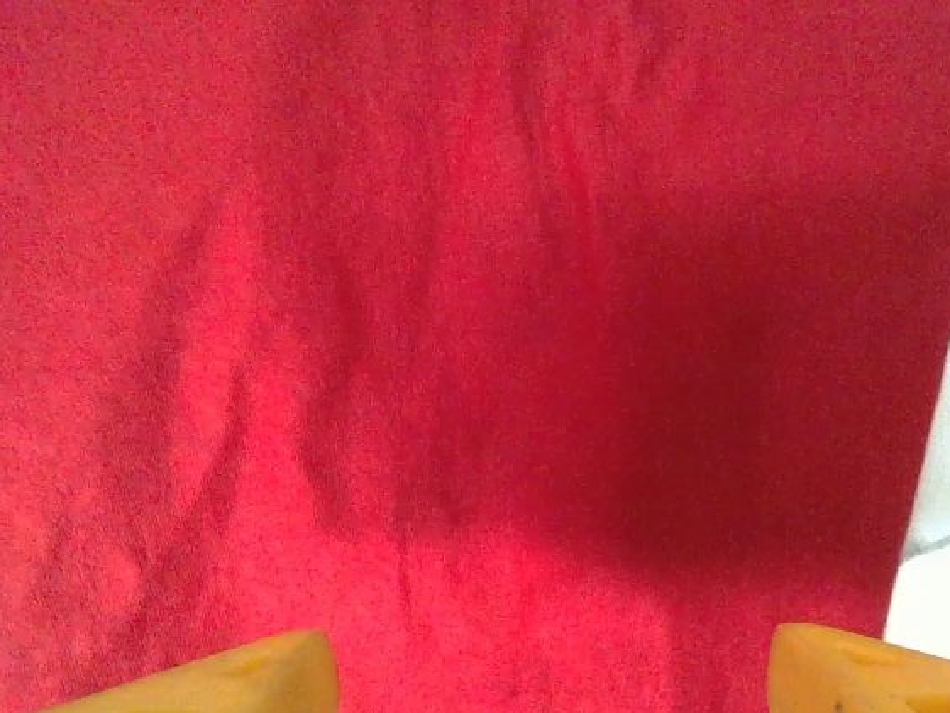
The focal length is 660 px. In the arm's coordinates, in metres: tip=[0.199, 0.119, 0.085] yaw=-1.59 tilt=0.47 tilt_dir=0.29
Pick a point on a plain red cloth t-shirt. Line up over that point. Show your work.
Plain red cloth t-shirt: at (493, 342)
Going straight down, the gripper lands at: (594, 552)
Offset right in the picture: about -0.024 m
Offset up in the picture: about 0.053 m
Picture right, in the arm's axes = (cos(yaw), sin(yaw)) = (cos(-1.59), sin(-1.59)) = (-0.019, -1.000)
Picture up, in the arm's axes = (-sin(yaw), cos(yaw)) = (1.000, -0.019)
Move = offset right * picture right + offset up * picture up = -0.024 * (-0.019, -1.000) + 0.053 * (1.000, -0.019) = (0.053, 0.023) m
Target = tip + move = (0.199, 0.119) + (0.053, 0.023) = (0.252, 0.142) m
Length of the move = sqrt(0.053^2 + 0.023^2) = 0.058 m
Lined up before moving (within 0.02 m)? 0.058 >= 0.02, so no
